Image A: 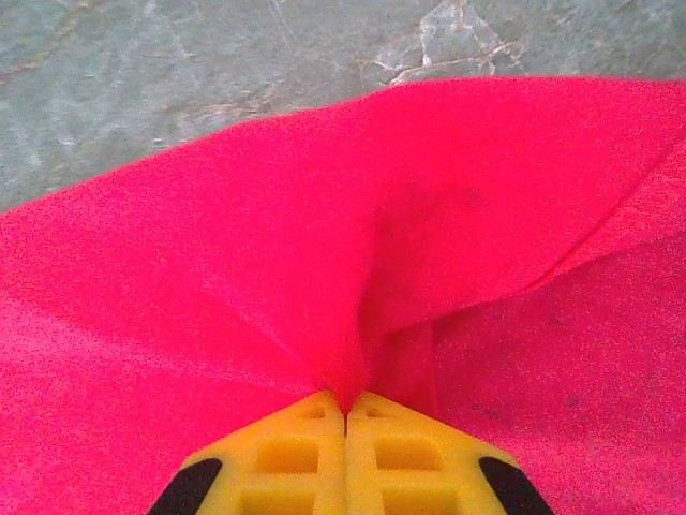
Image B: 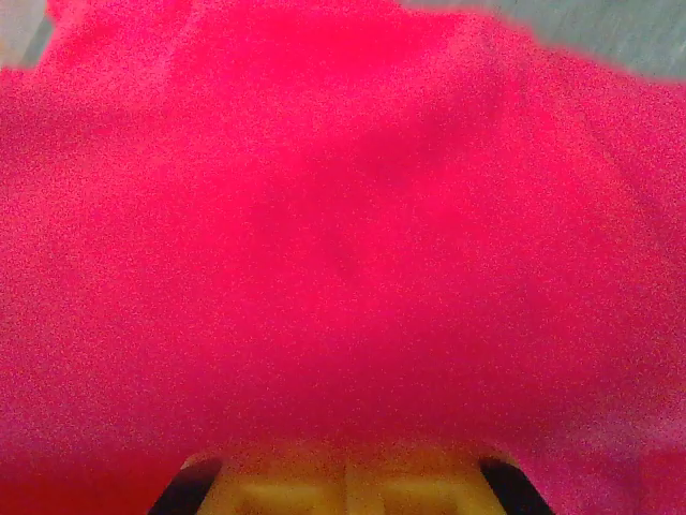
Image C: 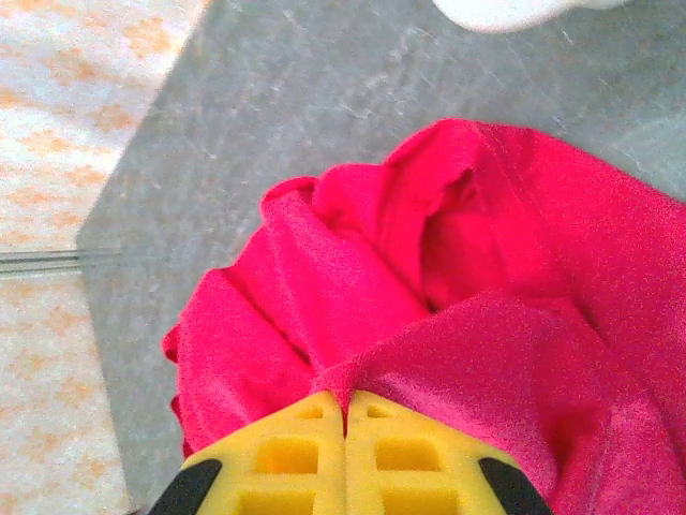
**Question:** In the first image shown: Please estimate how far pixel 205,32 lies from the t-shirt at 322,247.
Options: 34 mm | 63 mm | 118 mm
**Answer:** 63 mm

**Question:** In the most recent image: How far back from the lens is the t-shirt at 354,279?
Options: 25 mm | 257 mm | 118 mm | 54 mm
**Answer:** 257 mm

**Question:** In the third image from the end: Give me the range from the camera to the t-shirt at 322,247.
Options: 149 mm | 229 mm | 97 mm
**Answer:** 97 mm

